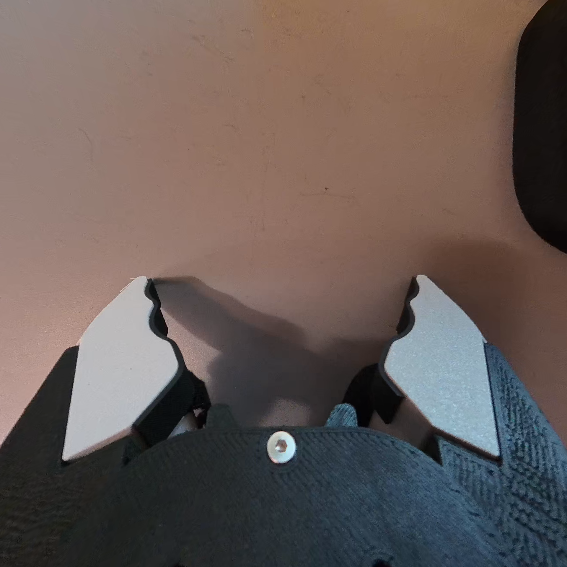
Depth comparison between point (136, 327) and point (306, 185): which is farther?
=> Point (306, 185)
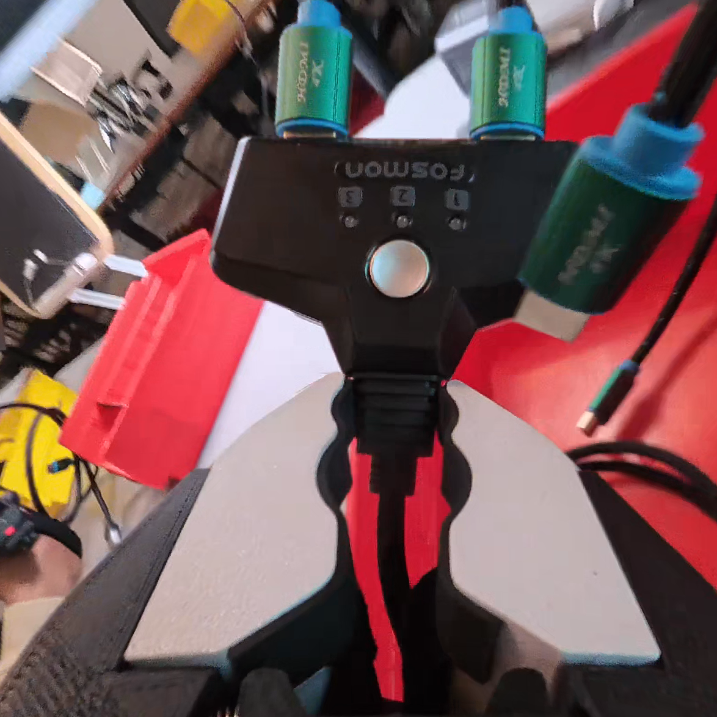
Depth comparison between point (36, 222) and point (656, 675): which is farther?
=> Point (36, 222)
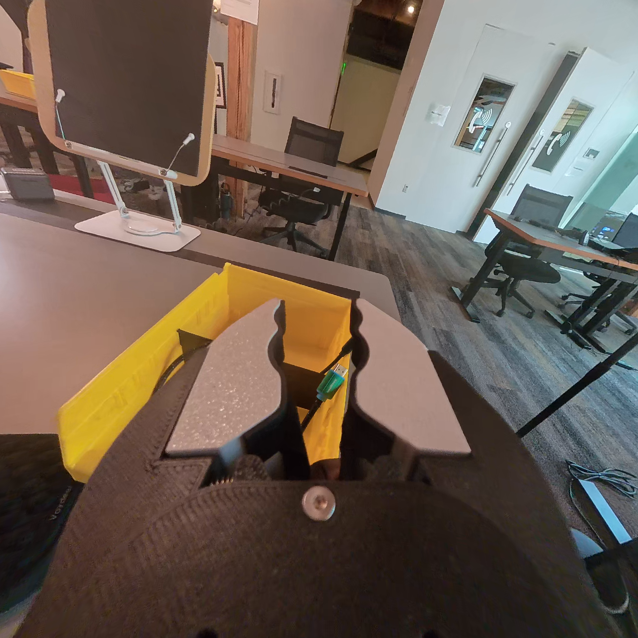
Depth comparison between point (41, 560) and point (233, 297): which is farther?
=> Point (233, 297)
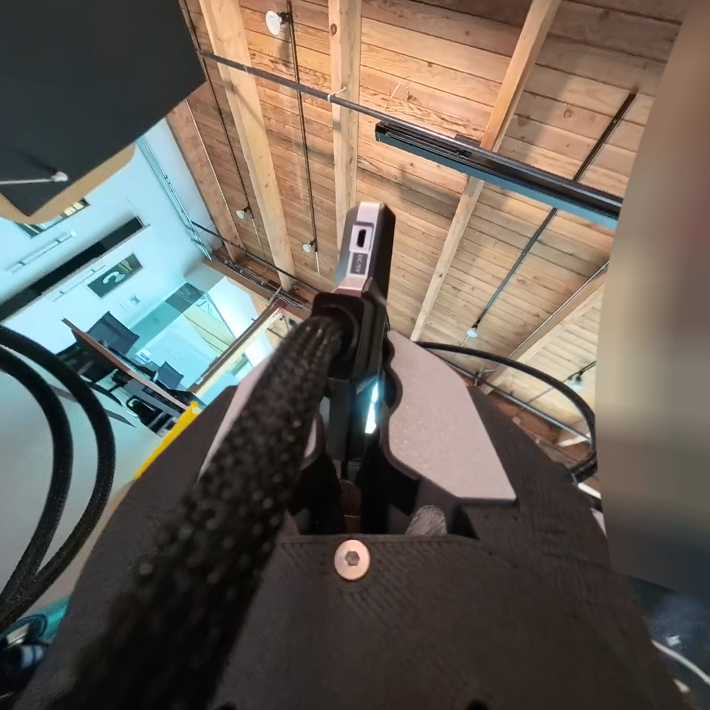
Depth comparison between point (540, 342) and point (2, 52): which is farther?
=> Point (540, 342)
